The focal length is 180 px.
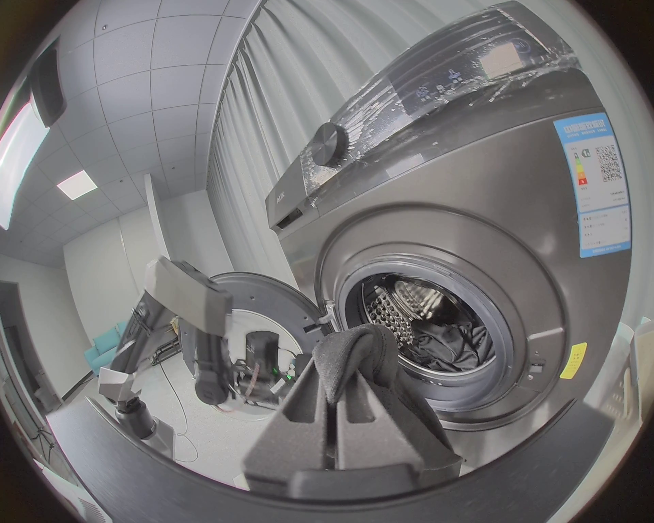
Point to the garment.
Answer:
[361,353]

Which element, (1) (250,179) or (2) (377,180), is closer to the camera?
(2) (377,180)

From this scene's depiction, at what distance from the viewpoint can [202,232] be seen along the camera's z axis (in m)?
3.571

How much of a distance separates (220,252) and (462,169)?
4474 millimetres

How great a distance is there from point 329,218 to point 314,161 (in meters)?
0.090

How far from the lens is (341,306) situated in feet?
1.195

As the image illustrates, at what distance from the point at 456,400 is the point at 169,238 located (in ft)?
15.919

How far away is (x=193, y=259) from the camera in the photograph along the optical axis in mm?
3409

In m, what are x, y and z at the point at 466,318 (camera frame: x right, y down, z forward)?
(0.415, 0.172, 0.432)

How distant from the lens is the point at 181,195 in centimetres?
337.1

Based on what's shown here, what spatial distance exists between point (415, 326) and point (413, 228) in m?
0.428

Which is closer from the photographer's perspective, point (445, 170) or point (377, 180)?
point (445, 170)

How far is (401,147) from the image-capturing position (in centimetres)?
15.3

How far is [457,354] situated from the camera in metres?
0.323

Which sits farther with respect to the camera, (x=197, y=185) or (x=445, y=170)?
(x=197, y=185)

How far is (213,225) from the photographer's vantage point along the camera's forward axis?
12.186 feet

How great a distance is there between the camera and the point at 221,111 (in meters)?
1.746

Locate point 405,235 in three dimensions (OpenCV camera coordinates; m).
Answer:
(0.095, -0.031, 0.205)
